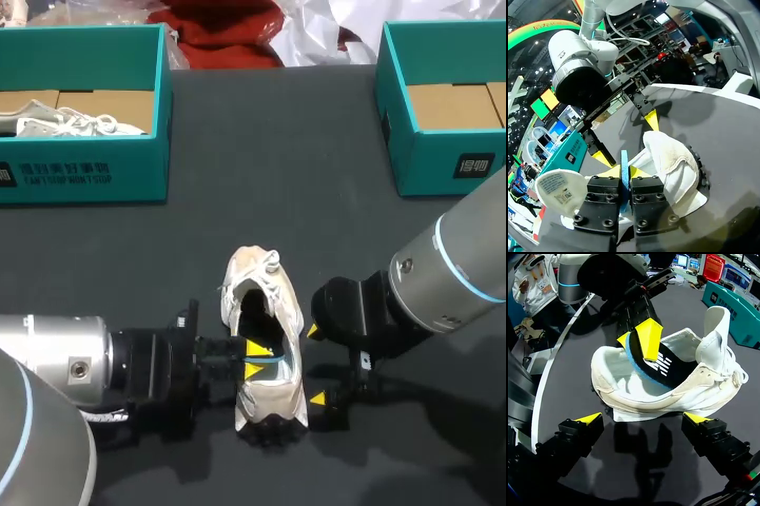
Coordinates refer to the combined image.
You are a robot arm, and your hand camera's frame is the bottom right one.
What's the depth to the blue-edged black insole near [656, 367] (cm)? Somewhere near 12.1 cm.
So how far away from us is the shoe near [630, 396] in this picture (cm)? Somewhere near 11.6 cm.
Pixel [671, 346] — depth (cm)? Depth: 14.1 cm.
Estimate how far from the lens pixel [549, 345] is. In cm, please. Looks like 121.5 cm.
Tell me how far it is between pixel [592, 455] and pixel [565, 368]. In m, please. The distance is about 0.215 m.
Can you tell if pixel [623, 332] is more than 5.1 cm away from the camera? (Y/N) Y.
